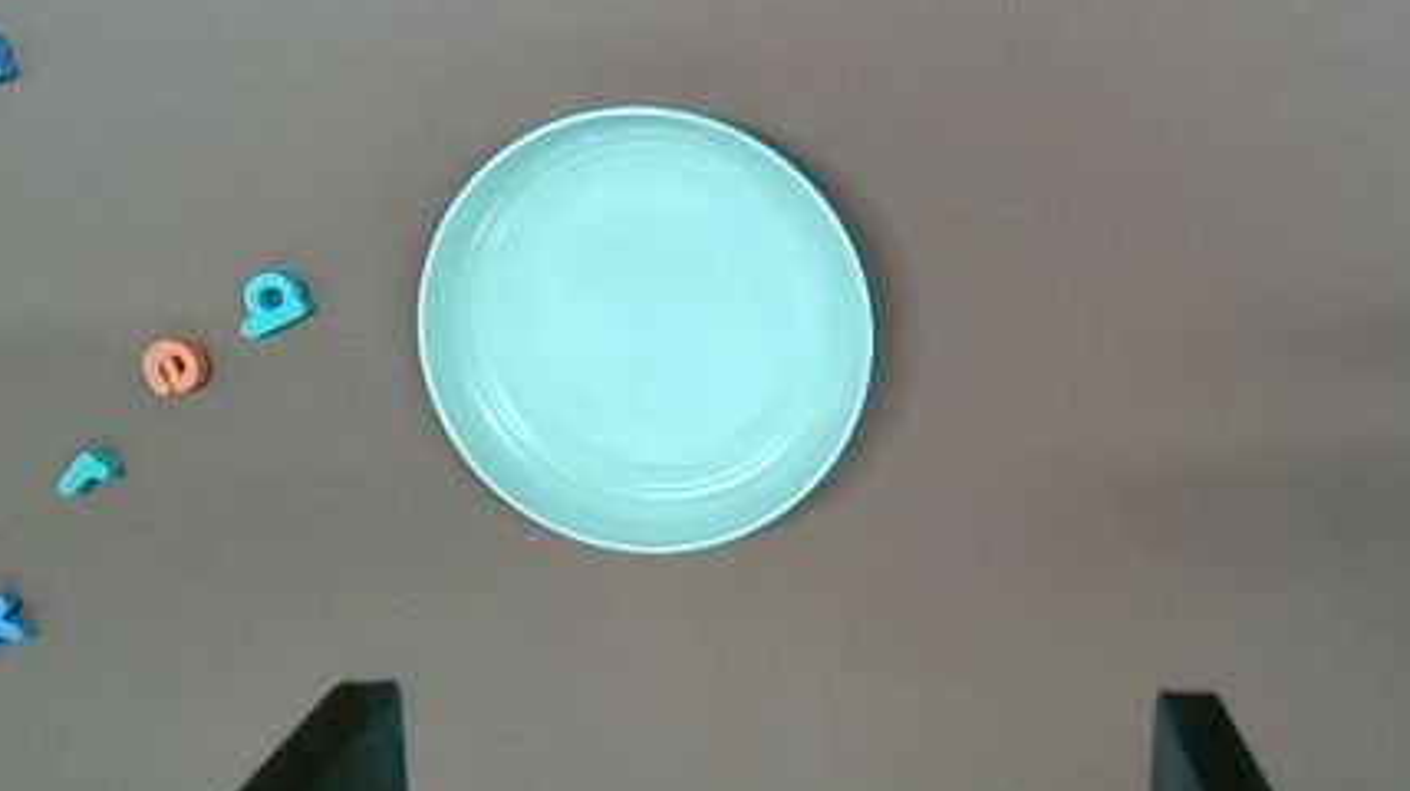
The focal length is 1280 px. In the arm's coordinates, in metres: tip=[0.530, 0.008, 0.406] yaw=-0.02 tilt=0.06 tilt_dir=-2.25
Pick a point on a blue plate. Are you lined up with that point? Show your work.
Blue plate: pixel (644, 291)
Where the gripper would land: (872, 241)
Error right in the image ~ -0.103 m
Error up in the image ~ -0.021 m
Image right, in the arm's axes = (cos(yaw), sin(yaw)) = (cos(-0.02), sin(-0.02)) = (1.000, -0.020)
Image up, in the arm's axes = (-sin(yaw), cos(yaw)) = (0.020, 1.000)
Move = error right * image right + error up * image up = -0.103 * (1.000, -0.020) + (-0.021) * (0.020, 1.000) = (-0.103, -0.019) m
Goal = tip + move = (0.530, 0.008) + (-0.103, -0.019) = (0.427, -0.011) m
Length of the move = sqrt((-0.103)**2 + (-0.019)**2) = 0.105 m
Lined up (within 0.02 m)? 0.105 >= 0.02, so no
